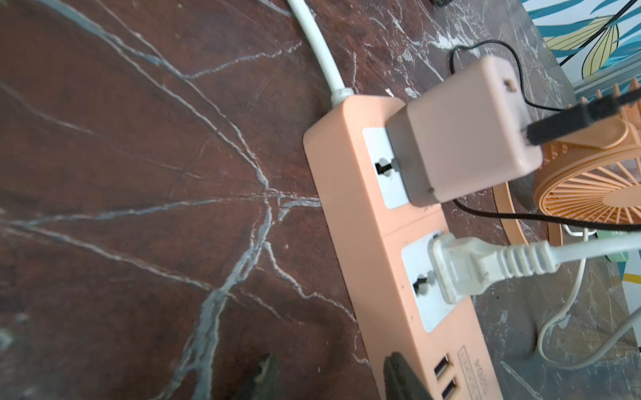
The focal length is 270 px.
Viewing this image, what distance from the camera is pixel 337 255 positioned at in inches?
4.98

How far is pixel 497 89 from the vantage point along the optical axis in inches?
3.42

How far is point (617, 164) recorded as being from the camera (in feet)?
0.620

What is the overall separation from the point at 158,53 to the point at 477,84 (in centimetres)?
11.5

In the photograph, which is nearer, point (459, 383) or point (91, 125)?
point (91, 125)

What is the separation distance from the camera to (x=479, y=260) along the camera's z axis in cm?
10.5

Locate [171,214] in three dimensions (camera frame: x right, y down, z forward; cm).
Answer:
(-5.1, 0.5, 9.3)

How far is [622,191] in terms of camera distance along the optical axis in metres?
0.210

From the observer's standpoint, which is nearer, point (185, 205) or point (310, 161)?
point (185, 205)

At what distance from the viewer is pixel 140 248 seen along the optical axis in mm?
85

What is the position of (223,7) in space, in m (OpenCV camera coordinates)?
(-0.043, -0.081, 0.125)

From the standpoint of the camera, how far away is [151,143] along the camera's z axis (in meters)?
0.095

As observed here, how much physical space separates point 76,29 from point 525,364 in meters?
0.321

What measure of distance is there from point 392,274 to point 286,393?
0.058 metres

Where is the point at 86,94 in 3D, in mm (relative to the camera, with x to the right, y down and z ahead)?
(-74, -31, 88)

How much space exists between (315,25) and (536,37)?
593 millimetres

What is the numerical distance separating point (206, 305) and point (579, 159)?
26.9 centimetres

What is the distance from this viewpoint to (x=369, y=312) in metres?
0.116

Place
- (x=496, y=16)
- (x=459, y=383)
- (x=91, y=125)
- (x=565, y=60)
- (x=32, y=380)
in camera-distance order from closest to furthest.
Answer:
(x=32, y=380)
(x=91, y=125)
(x=459, y=383)
(x=496, y=16)
(x=565, y=60)

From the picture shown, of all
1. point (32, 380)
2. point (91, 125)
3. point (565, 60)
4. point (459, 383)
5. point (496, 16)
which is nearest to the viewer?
point (32, 380)

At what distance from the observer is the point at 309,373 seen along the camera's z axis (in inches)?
4.13

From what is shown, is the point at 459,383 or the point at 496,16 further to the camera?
the point at 496,16

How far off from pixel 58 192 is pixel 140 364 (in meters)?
0.052
